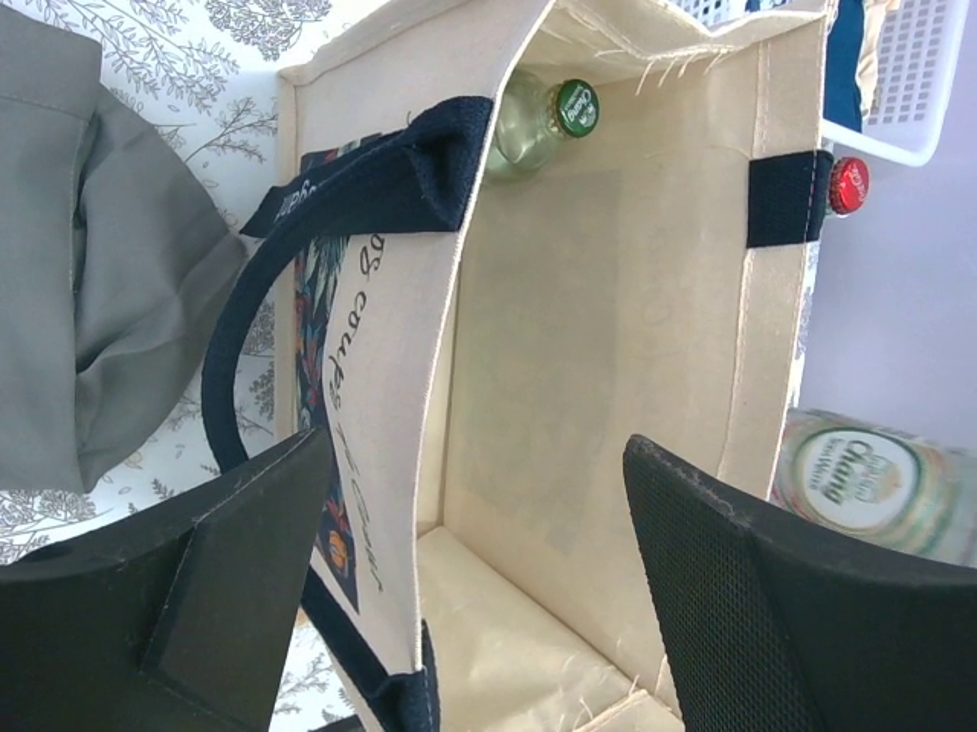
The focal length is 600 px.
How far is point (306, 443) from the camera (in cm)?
13.4
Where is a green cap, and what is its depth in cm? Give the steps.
Location: (577, 107)
Edges: (577, 80), (577, 138)
Size in the image = 138 - 80 = 58 px
Physical size ≈ 2.7 cm
Depth = focal length · physical size / size in the image = 600 · 2.7 / 58 = 27.9 cm
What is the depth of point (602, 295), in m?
0.344
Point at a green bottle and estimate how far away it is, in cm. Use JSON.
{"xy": [541, 115], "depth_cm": 29.4}
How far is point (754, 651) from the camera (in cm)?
7.7
